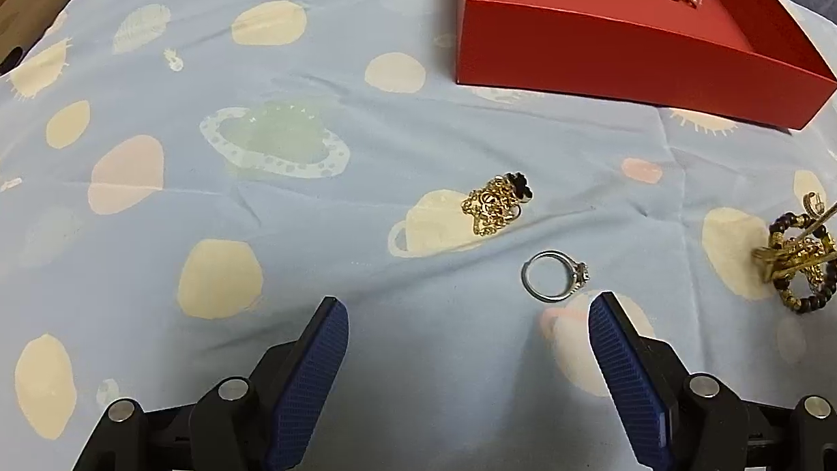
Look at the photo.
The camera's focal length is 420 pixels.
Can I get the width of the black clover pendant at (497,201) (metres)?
0.019 metres
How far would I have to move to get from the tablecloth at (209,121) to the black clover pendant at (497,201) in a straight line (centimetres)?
13.7 centimetres
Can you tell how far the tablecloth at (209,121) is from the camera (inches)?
6.6 inches
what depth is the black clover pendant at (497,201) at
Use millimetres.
168 millimetres
